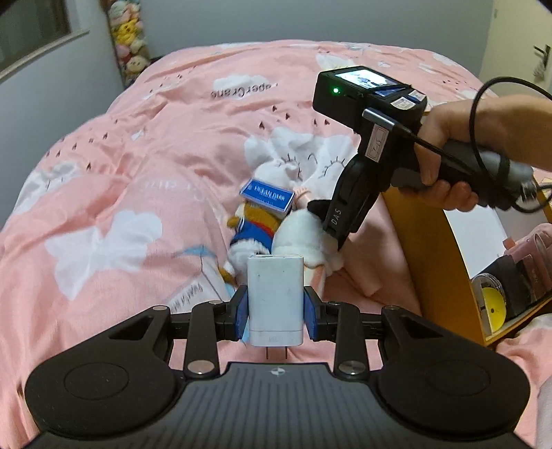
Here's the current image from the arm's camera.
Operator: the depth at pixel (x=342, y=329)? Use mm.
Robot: 81
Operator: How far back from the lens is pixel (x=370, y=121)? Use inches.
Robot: 5.9
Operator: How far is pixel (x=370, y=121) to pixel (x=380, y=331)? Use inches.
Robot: 5.0
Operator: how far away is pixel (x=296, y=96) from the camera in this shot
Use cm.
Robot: 51.3
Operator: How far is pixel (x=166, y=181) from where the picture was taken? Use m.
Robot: 0.273
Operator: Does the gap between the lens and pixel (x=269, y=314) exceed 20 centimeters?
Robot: no
